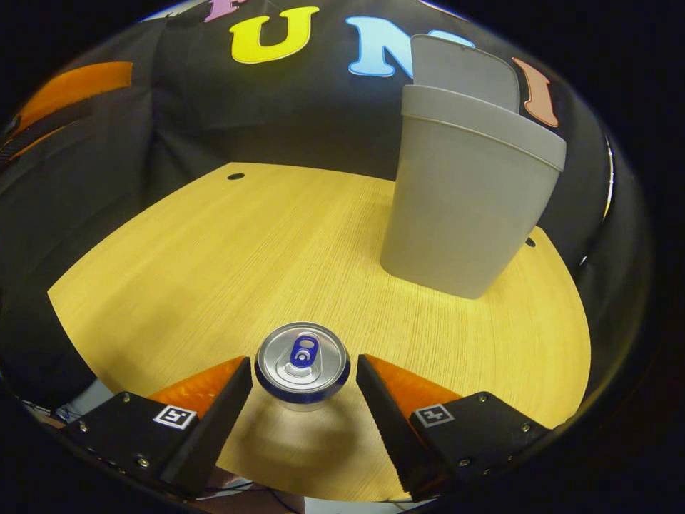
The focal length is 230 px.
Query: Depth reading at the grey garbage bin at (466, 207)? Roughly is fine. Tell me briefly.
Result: About 23 centimeters from the camera.
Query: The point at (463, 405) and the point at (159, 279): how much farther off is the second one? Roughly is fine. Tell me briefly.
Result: 20 centimeters.
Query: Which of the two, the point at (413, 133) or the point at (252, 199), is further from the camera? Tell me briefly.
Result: The point at (252, 199), I'd say.
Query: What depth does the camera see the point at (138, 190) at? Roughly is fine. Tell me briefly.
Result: About 62 centimeters.
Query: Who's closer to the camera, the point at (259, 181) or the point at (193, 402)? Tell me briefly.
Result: The point at (193, 402), I think.
